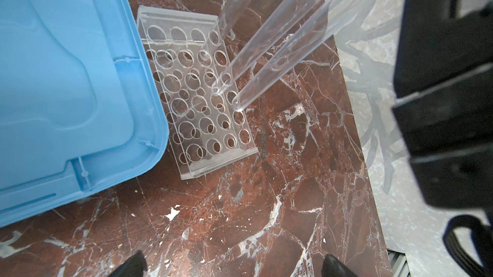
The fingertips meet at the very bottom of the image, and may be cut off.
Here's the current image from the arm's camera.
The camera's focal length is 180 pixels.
1. Are my fingertips within 7 cm of the blue lid at <71, 126>?
No.
